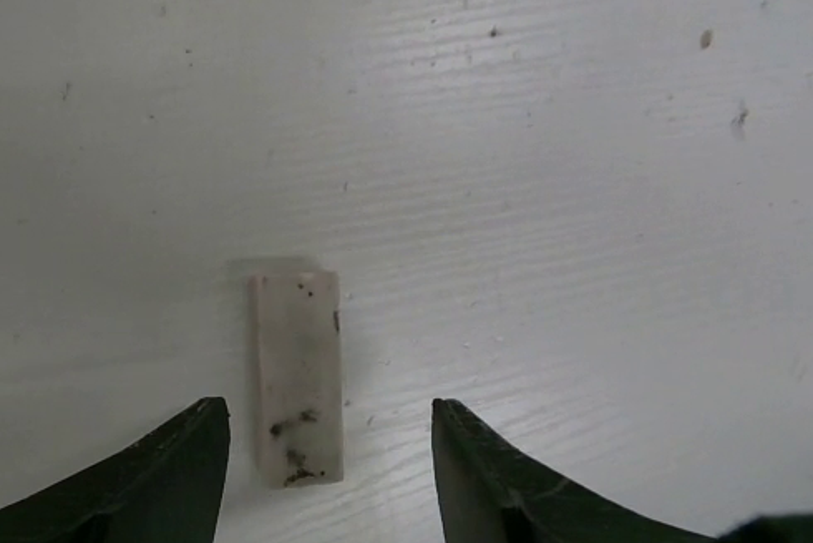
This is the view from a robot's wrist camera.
For the fingertips to be even with the small cream block, the arm must advance 2.0 cm.
The horizontal offset in the image from the tool tip to the small cream block is 0.6 cm to the left.
